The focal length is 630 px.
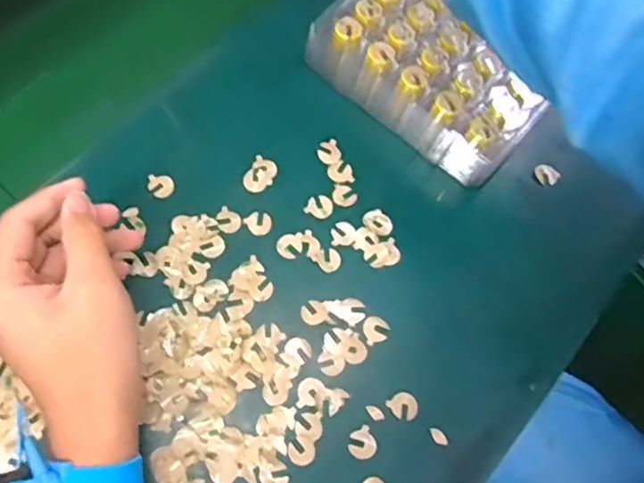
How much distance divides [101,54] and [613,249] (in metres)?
0.426

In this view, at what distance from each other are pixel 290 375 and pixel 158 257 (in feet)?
0.397

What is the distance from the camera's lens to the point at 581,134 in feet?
1.179

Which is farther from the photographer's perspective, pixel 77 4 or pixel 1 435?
pixel 77 4

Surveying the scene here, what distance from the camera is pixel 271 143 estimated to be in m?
0.477

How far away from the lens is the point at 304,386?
413 millimetres

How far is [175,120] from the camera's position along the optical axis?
18.90 inches

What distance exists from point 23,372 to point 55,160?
203 millimetres

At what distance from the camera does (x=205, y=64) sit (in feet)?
1.642

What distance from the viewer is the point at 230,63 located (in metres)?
0.499

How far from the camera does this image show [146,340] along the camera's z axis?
1.327 feet

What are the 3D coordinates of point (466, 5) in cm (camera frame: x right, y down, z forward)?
(8.5, -14.1, 38.0)

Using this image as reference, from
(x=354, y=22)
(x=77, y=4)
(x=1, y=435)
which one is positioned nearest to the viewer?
(x=1, y=435)

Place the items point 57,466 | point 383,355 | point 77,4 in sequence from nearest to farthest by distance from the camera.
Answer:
point 57,466
point 383,355
point 77,4

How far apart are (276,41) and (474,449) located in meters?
0.335

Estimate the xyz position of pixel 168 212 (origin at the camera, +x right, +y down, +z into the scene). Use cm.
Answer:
(-11.0, -2.1, 44.6)

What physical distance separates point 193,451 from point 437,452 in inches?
6.00

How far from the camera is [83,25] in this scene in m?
0.524

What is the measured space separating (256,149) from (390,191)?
0.346ft

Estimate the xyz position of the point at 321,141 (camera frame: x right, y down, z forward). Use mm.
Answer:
(-1, -77, 484)

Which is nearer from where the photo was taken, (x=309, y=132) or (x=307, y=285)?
(x=307, y=285)

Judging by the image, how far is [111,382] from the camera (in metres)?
0.313

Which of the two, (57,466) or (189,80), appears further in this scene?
(189,80)
